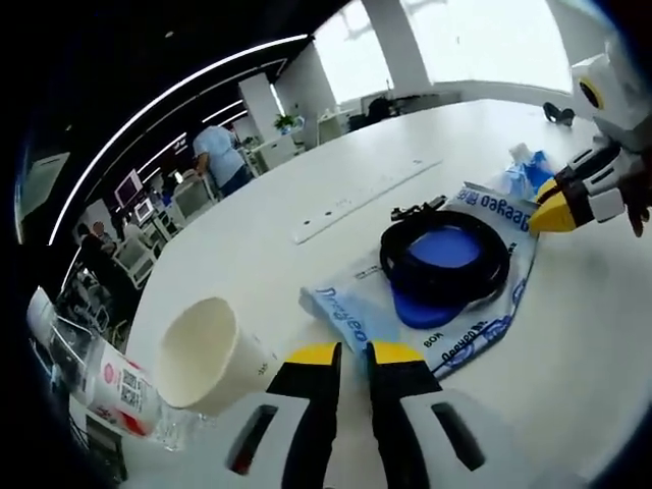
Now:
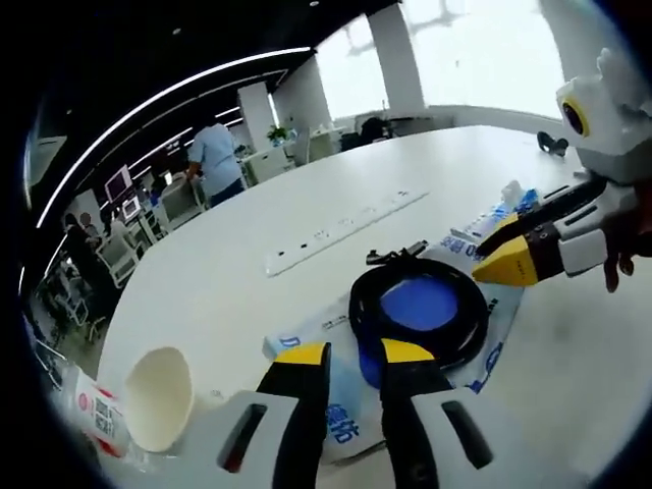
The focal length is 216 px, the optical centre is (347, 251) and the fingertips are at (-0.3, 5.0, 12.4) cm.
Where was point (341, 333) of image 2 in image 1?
[374, 281]
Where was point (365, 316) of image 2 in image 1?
[395, 263]
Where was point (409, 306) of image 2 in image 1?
[435, 250]
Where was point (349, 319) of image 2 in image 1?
[381, 267]
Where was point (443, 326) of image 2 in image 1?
[469, 264]
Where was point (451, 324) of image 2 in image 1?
[477, 262]
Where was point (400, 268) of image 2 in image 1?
[424, 222]
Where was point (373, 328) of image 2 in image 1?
[405, 272]
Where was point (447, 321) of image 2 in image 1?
[472, 259]
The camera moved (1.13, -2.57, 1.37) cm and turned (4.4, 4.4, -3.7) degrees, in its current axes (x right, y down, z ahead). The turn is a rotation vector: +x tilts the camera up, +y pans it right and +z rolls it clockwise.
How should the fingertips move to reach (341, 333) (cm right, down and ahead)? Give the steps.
In image 1: (374, 281)
Lens distortion: too large to triangulate
Depth ≈ 15.9 cm
Right of the camera ≈ -0.5 cm
Down from the camera ≈ 6.4 cm
From the fingertips = (right, down, depth) - fingertips = (-0.5, 6.4, 15.9) - (-0.3, 5.0, 12.4) = (-0.2, 1.4, 3.5) cm
Between the fingers? no
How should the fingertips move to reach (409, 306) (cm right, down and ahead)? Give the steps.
In image 1: (435, 250)
Lens distortion: small
With the camera's turn undone = (435, 250) rotated by (-4.4, -4.4, 3.7) degrees = (416, 271)
Parallax in y = 271 - 306 = -35 px
Pixels from centre = 271 - 251 = 20 px
Depth = (focal length * move down - pixels from centre * move ahead) / parallax = (216 * (-2.57) - 20 * 1.37) / (-35) = (-555.12 - 27.4) / (-35) = -582.52 / (-35) = 16.6 cm
Right of the camera ≈ 5.0 cm
Down from the camera ≈ 4.4 cm
From the fingertips = (right, down, depth) - fingertips = (5.0, 4.4, 16.6) - (-0.3, 5.0, 12.4) = (5.3, -0.6, 4.2) cm
Between the fingers? no
